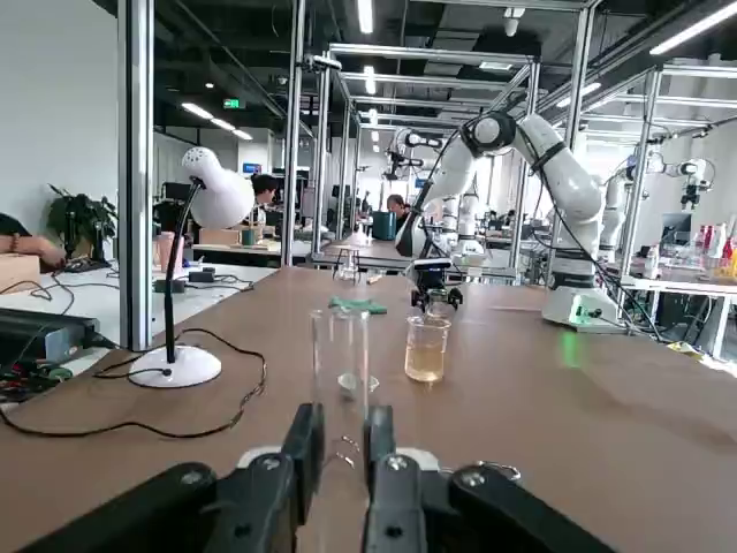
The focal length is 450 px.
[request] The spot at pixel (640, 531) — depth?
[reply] 16.7in
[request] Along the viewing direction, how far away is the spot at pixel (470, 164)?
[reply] 53.2in
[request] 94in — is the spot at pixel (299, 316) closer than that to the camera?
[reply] yes
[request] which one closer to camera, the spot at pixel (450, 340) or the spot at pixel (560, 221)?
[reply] the spot at pixel (450, 340)
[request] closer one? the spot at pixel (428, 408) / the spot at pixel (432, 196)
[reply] the spot at pixel (428, 408)
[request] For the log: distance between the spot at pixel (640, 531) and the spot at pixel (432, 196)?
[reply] 43.0in
